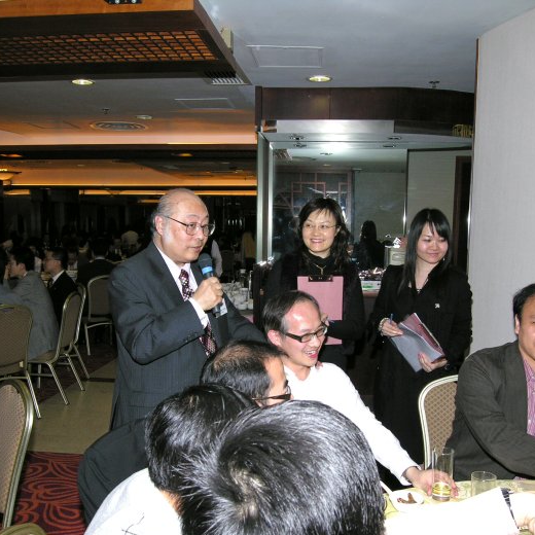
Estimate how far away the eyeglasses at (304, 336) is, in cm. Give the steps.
Opposite edges: (285, 336), (327, 327)
Real size ≈ 14.8 cm
Size in pixels = √((327 - 285)² + (336 - 327)²) = 43 px
Focal length ≈ 580 px
Distance = focal length · real size / size in pixels = 580 · 14.8 / 43 = 199.6 cm
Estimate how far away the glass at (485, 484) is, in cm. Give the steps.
Opposite edges: (471, 483), (496, 483)
Real size ≈ 7.2 cm
Size in pixels = 496 - 471 = 25 px
Distance = focal length · real size / size in pixels = 580 · 7.2 / 25 = 167.0 cm
